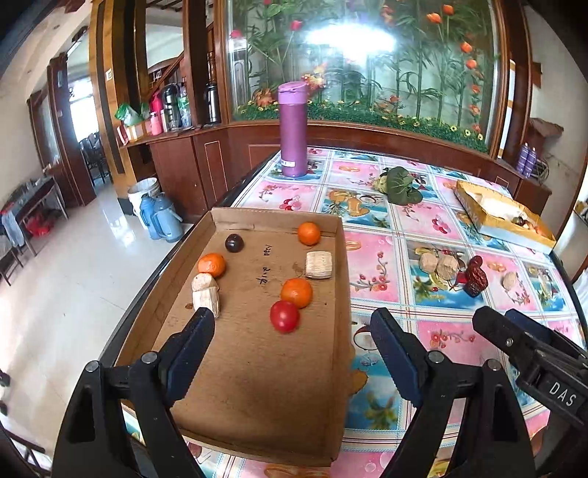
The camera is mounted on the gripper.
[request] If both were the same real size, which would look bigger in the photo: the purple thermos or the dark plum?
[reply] the dark plum
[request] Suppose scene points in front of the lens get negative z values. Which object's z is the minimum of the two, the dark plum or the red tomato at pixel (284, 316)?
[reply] the dark plum
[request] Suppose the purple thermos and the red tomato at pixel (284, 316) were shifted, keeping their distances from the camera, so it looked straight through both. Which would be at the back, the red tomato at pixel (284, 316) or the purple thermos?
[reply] the purple thermos
